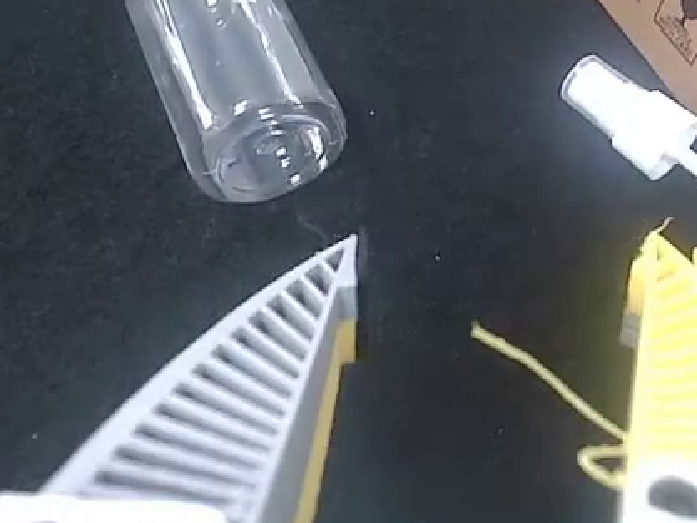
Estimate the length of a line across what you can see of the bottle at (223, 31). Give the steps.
Physical size ≈ 4.3 cm
Edge pixels: (149, 69), (283, 1)
Size in the image = √((283 - 149)² + (69 - 1)²) = 150 px
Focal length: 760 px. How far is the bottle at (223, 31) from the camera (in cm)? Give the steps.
Depth = focal length · physical size / size in the image = 760 · 4.3 / 150 = 21.8 cm
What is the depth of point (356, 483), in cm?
17.5
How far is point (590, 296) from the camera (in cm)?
21.2
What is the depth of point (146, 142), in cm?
22.3
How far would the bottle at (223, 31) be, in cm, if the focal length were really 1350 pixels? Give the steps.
Depth = focal length · physical size / size in the image = 1350 · 4.3 / 150 = 38.7 cm
